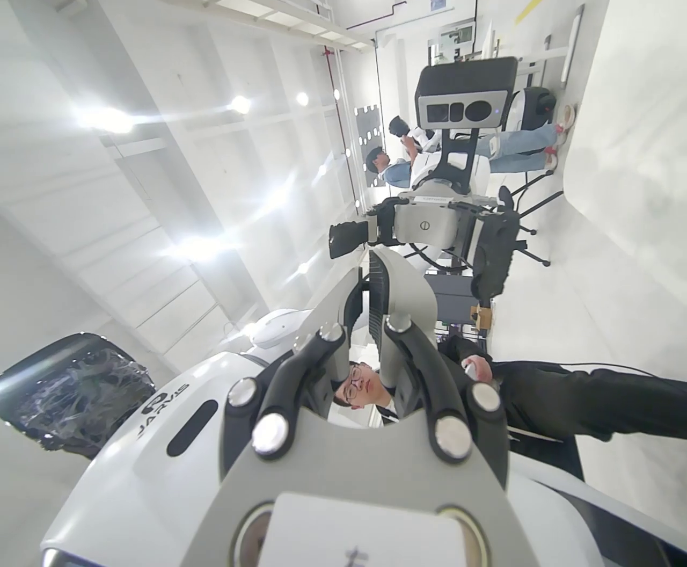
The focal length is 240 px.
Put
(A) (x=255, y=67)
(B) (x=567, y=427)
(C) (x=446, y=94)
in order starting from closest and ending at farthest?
(C) (x=446, y=94)
(B) (x=567, y=427)
(A) (x=255, y=67)

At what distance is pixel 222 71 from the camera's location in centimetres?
338.4

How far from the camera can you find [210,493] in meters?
0.271

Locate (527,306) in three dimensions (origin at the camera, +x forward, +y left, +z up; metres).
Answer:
(2.572, -1.760, -0.447)

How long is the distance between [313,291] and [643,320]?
459.9cm

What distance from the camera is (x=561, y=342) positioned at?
185.2cm

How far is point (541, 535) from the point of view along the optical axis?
0.219 meters

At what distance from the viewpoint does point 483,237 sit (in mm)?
175

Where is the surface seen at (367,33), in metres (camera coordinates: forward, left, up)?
(4.994, -0.079, 4.835)

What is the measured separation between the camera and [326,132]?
17.048ft

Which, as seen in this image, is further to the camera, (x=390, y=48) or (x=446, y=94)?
(x=390, y=48)

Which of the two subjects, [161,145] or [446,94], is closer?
[446,94]

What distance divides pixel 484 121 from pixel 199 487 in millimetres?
468

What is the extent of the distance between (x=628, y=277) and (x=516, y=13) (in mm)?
4017

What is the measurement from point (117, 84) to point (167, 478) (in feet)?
12.933

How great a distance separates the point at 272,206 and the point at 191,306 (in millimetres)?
1970

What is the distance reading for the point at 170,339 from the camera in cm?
297.4

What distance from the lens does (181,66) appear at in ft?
9.786

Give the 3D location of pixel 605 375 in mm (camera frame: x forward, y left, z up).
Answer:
(613, -617, -282)

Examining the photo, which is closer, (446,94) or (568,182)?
(446,94)

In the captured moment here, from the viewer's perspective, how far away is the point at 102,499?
10.14 inches

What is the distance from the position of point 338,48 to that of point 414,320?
6922 millimetres

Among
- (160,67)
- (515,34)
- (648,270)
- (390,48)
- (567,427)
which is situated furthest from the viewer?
(390,48)
